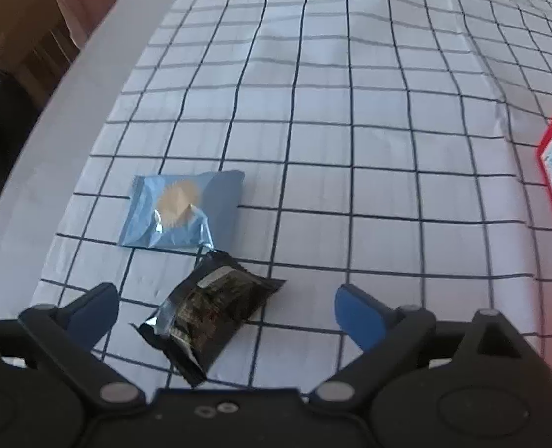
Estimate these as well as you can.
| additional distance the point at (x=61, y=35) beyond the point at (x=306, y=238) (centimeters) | 34.4 |
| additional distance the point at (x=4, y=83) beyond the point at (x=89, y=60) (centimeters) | 9.7 |
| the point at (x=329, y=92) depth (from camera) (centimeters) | 29.2 |
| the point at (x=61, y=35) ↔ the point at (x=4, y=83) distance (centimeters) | 19.0 |
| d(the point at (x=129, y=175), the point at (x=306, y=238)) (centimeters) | 14.9 |
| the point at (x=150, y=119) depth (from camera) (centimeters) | 30.0 |
